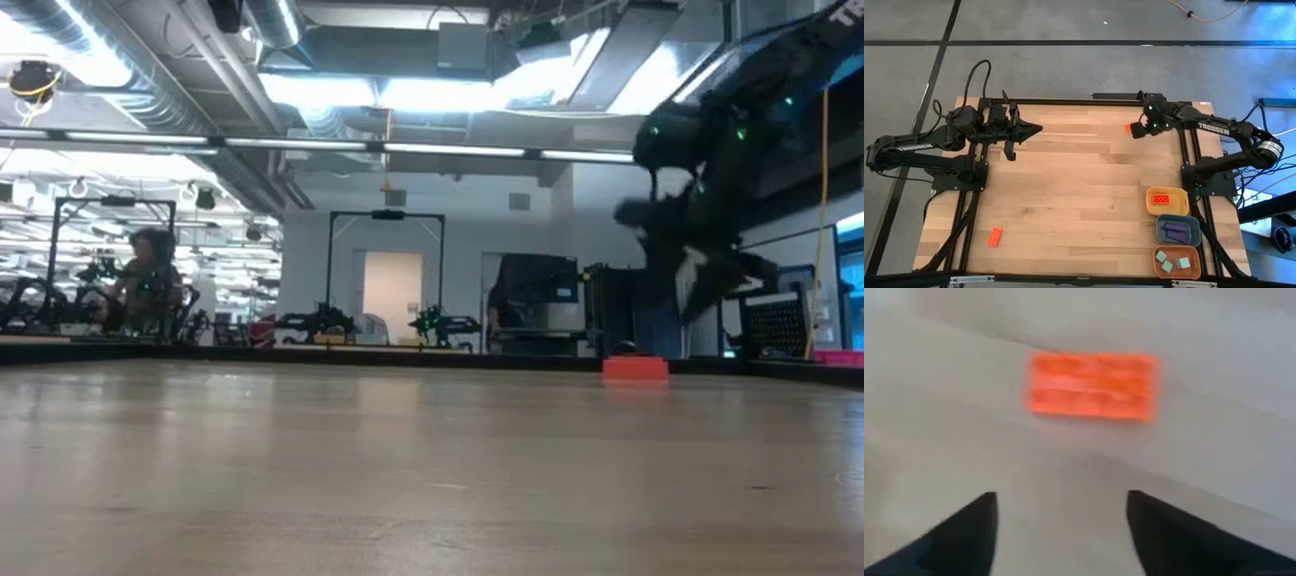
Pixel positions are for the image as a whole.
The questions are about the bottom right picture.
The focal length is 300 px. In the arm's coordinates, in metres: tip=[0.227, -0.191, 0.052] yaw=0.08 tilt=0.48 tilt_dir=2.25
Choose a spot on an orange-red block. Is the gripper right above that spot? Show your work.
Orange-red block: pixel (1092, 386)
Spot straight below the gripper: (1085, 489)
Gap right in the image ~ 0.004 m
Gap up in the image ~ 0.054 m
Image right, in the arm's axes = (cos(yaw), sin(yaw)) = (cos(0.08), sin(0.08)) = (0.997, 0.080)
Image up, in the arm's axes = (-sin(yaw), cos(yaw)) = (-0.080, 0.997)
Move = gap right * image right + gap up * image up = 0.004 * (0.997, 0.080) + 0.054 * (-0.080, 0.997) = (0.000, 0.054) m
Target = tip + move = (0.227, -0.191) + (0.000, 0.054) = (0.227, -0.137) m
Length of the move = sqrt(0.000**2 + 0.054**2) = 0.054 m
Lined up (within 0.02 m)? 0.054 >= 0.02, so no
